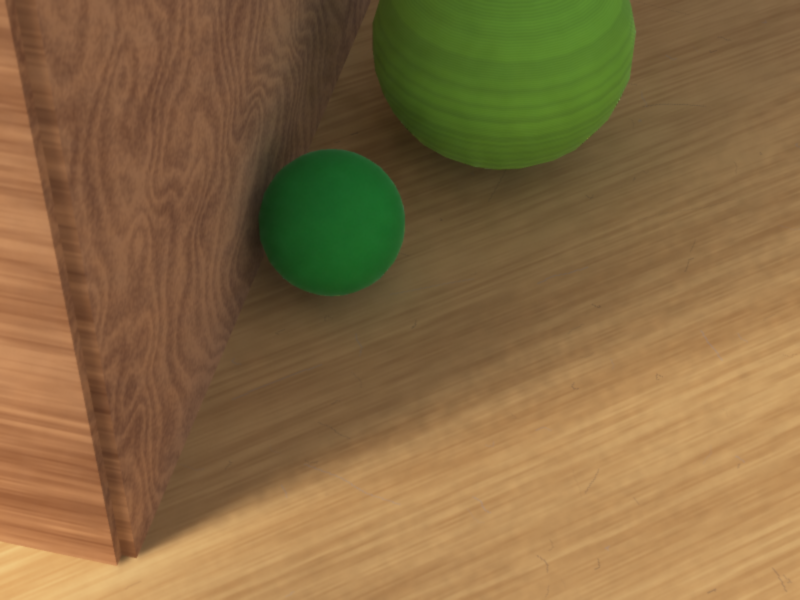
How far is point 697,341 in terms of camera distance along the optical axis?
0.49 metres

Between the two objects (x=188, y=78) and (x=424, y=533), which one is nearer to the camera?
(x=188, y=78)

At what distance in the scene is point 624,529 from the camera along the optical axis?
17.68 inches

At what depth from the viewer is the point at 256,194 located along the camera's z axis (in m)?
0.50

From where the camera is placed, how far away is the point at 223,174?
458mm

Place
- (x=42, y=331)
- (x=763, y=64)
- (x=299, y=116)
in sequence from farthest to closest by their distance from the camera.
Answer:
(x=763, y=64), (x=299, y=116), (x=42, y=331)

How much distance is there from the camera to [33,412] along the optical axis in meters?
0.40

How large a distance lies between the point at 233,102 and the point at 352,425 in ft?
0.31

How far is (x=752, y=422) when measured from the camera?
18.68 inches

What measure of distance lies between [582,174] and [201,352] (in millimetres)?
147

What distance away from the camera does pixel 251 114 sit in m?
0.48

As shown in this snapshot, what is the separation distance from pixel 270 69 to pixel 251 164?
0.092ft

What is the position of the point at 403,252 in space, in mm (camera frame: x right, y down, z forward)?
(1, -14, 520)

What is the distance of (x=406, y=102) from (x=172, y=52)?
12.9 cm

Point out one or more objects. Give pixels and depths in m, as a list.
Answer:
- ball (331, 222): 0.476 m

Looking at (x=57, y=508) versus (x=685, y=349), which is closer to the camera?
(x=57, y=508)

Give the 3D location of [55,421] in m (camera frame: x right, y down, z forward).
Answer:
(-0.081, 0.029, 0.401)

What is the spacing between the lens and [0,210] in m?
0.35
